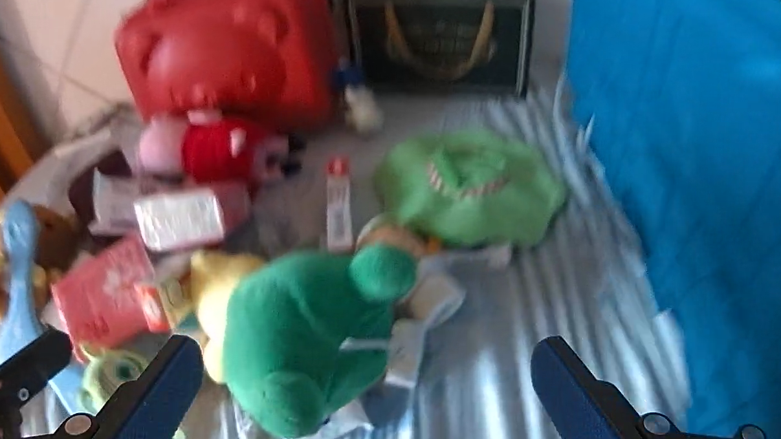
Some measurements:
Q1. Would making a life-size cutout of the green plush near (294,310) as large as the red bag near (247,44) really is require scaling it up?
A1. yes

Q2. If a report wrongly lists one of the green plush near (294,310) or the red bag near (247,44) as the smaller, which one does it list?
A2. the red bag

